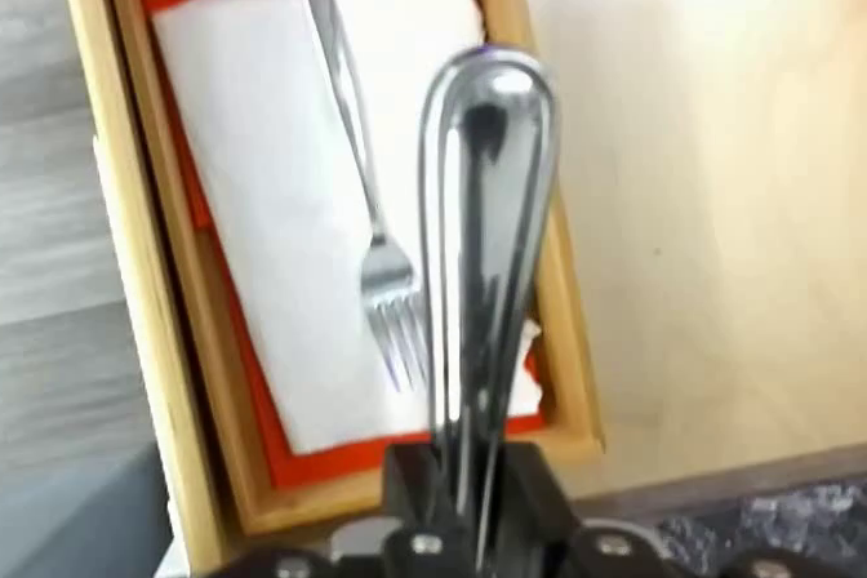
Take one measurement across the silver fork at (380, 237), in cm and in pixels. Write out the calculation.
Real size: about 16.3 cm
Endpoints: (337, 10), (409, 387)
Size in the image = sqrt((409 - 337)^2 + (387 - 10)^2) = 384 px
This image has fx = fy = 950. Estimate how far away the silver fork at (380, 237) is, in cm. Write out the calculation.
Depth = focal length * real size / size in the image = 950 * 16.3 / 384 = 40.3 cm
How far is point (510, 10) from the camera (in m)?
0.37
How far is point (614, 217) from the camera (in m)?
0.43
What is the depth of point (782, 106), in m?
0.43
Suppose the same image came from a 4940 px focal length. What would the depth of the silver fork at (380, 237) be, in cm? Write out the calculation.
Depth = focal length * real size / size in the image = 4940 * 16.3 / 384 = 209.7 cm
